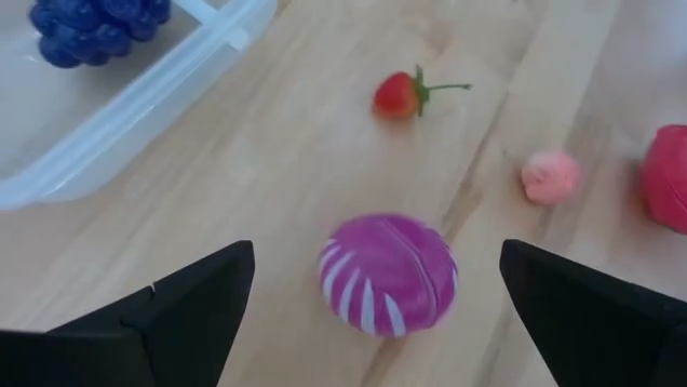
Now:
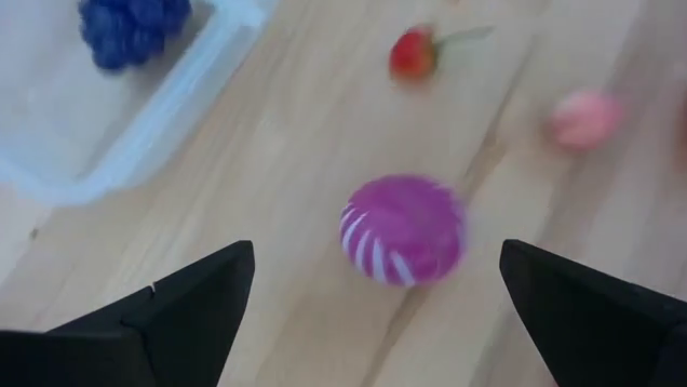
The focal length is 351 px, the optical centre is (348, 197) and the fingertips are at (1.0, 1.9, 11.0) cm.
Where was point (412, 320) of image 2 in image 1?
[387, 373]
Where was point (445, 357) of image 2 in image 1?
out of view
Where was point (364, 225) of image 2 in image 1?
[353, 263]
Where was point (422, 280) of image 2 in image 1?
[411, 328]
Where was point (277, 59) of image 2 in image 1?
[257, 83]
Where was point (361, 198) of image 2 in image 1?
[345, 235]
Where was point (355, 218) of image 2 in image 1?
[341, 256]
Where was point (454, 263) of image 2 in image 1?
[445, 310]
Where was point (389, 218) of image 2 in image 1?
[379, 257]
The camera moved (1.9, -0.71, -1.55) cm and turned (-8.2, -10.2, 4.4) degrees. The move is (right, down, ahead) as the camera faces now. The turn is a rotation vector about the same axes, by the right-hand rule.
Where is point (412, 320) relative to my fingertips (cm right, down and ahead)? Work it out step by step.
In image 1: (387, 373)
Lens distortion: small
With the camera's turn undone = (387, 373) rotated by (8.2, 10.2, -4.4) degrees = (459, 314)
Shift in x = 459 - 412 = 47 px
Pixels from centre = 459 - 348 = 111 px
Depth = (focal length * move right - pixels from centre * move ahead) / shift = (351 * 1.9 - 111 * (-1.55)) / 47 = (666.9 - (-172.05)) / 47 = 838.95 / 47 = 17.9 cm
Right of the camera = (x - centre x) * depth / focal length = (412 - 348) * 17.9 / 351 = 3.3 cm
Down from the camera = (y - centre y) * depth / focal length = (320 - 197) * 17.9 / 351 = 6.3 cm
From the fingertips = (right, down, depth) - fingertips = (3.3, 6.3, 17.9) - (1.0, 1.9, 11.0) = (2.3, 4.4, 6.9) cm
Is that point where the fingertips would close? no
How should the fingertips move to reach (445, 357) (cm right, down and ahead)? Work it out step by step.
In image 1: out of view, so can't triangulate
Depth: about 17.2 cm
Right of the camera = (x - centre x) * depth / focal length = (445 - 348) * 17.2 / 351 = 4.8 cm
Down from the camera = (y - centre y) * depth / focal length = (357 - 197) * 17.2 / 351 = 7.8 cm
From the fingertips = (right, down, depth) - fingertips = (4.8, 7.8, 17.2) - (1.0, 1.9, 11.0) = (3.8, 5.9, 6.2) cm
Is that point where the fingertips would close? no
